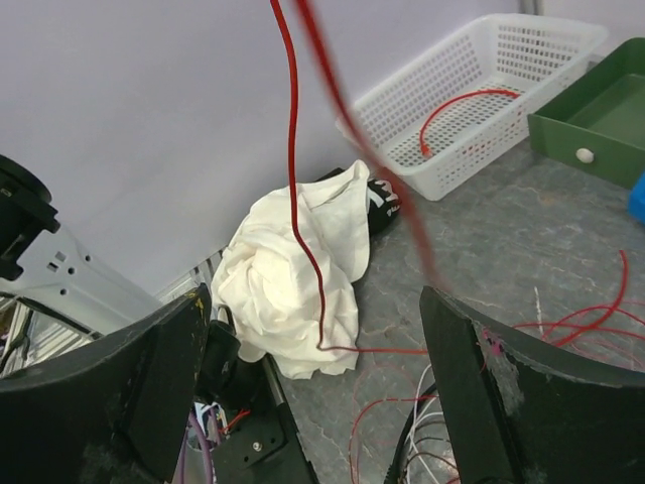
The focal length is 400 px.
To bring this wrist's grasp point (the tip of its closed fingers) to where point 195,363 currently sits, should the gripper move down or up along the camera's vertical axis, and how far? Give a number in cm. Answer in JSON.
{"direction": "down", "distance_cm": 2.0}

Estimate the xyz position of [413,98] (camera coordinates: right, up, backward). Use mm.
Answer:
(172, 267, -726)

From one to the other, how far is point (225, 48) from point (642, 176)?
0.557 metres

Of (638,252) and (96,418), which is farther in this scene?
(638,252)

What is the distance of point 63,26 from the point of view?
19.71 inches

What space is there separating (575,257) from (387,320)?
23.7cm

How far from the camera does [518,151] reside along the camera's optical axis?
0.599 m

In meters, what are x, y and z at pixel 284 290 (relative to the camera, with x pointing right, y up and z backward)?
(-0.046, -0.062, -0.507)

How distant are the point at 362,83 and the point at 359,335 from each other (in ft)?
1.455

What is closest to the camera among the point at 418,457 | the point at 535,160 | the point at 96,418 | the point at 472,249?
the point at 96,418

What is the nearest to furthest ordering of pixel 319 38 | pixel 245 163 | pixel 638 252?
pixel 638 252 < pixel 319 38 < pixel 245 163

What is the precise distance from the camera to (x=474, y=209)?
0.570m

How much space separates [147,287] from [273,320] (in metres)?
0.386

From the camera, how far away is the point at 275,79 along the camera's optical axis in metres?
0.639

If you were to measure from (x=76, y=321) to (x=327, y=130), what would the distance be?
1.708 feet

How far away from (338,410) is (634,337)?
1.058ft

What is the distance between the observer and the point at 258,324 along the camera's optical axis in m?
0.503

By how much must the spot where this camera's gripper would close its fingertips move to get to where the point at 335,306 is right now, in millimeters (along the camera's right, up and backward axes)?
(21, -63, -375)

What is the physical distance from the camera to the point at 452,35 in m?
0.705

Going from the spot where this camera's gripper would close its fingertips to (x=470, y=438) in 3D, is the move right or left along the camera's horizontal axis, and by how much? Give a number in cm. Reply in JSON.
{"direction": "right", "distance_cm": 4.1}

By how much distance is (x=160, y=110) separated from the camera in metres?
0.600

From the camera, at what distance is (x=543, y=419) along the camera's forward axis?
0.229ft

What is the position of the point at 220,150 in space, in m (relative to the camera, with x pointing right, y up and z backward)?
(-0.171, 0.157, -0.671)

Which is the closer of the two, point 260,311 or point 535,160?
point 260,311

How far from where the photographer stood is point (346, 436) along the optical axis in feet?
1.483

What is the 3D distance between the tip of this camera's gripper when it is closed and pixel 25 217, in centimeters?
28.4
